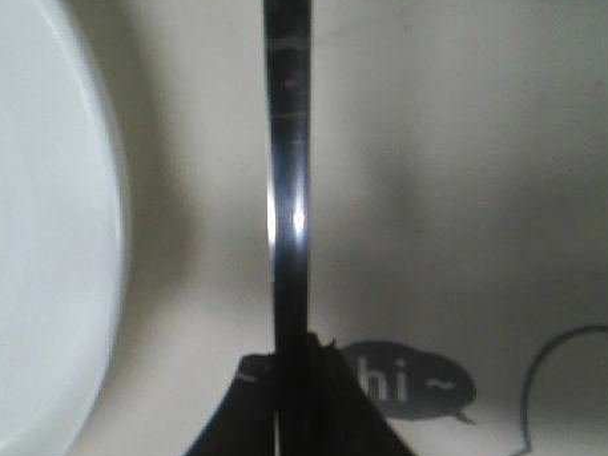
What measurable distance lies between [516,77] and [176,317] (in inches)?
3.71

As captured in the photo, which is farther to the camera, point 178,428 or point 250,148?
point 178,428

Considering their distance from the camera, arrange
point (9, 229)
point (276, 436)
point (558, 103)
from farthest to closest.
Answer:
point (9, 229) > point (558, 103) > point (276, 436)

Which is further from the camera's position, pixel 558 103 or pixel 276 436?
pixel 558 103

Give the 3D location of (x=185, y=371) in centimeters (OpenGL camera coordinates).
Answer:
(-3.0, -3.6, -16.3)

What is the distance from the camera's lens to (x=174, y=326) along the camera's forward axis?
0.16m

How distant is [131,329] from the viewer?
16.4 cm

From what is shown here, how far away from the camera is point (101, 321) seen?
0.15 meters

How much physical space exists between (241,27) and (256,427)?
8.9 cm

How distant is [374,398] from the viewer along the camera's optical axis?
0.508ft

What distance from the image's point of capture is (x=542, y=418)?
0.15 m

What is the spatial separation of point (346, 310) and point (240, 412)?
0.212 feet

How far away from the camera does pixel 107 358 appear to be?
5.70 inches

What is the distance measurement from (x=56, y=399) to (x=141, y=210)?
0.05 m

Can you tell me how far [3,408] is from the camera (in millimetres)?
173

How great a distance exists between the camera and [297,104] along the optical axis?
0.281ft

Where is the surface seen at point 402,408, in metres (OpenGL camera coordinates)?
(0.023, -0.042, -0.154)

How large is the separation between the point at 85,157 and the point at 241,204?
0.04 meters

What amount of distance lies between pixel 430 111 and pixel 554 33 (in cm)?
2.7

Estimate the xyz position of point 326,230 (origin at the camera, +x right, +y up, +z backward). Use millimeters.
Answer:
(5, -1, -148)

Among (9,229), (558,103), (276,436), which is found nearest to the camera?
(276,436)

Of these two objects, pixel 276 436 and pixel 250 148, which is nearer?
pixel 276 436

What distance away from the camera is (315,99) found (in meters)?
0.14
